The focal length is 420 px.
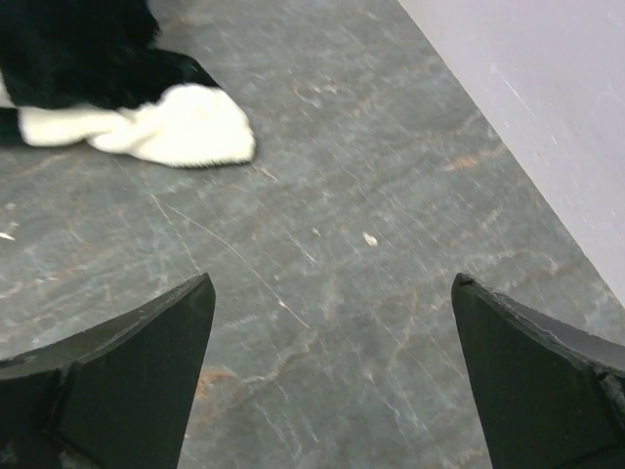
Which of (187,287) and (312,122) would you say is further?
(312,122)

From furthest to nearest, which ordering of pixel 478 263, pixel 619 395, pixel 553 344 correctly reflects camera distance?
1. pixel 478 263
2. pixel 553 344
3. pixel 619 395

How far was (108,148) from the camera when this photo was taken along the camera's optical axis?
10.57 inches

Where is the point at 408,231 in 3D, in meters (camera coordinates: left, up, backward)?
(-0.064, 0.002, -0.274)

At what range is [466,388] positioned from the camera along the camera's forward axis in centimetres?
21.8

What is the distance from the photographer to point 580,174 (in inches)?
12.35

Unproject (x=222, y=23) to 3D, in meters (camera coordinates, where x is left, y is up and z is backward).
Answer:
(0.080, 0.188, -0.382)

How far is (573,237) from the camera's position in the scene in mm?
292

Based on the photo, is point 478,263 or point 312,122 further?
point 312,122

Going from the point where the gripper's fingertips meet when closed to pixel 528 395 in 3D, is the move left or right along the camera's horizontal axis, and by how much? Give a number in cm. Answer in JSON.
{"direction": "right", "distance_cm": 4.0}

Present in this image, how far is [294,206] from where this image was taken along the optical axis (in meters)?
0.274

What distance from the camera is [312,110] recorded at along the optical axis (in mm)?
331

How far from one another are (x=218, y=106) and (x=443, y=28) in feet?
0.938

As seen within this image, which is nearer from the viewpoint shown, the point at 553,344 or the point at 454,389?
the point at 553,344

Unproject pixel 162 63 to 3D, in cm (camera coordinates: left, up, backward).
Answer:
(9.2, 10.6, -26.6)

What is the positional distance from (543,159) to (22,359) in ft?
1.206

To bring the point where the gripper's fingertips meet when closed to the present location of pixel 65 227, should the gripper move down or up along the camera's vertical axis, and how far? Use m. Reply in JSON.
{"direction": "up", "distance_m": 0.021}

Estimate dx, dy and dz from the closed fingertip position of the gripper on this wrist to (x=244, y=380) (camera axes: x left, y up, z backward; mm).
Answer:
(40, -54, -59)

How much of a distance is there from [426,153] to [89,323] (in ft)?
0.812

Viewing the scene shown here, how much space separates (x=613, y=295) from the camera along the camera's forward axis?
265 mm

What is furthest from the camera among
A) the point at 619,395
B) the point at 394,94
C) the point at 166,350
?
the point at 394,94

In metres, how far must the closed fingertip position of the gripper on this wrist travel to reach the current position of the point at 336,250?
0.110

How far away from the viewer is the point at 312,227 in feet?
0.873

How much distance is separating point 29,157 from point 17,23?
8.5 cm

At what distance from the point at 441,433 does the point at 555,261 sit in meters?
0.147

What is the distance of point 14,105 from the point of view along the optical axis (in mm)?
238
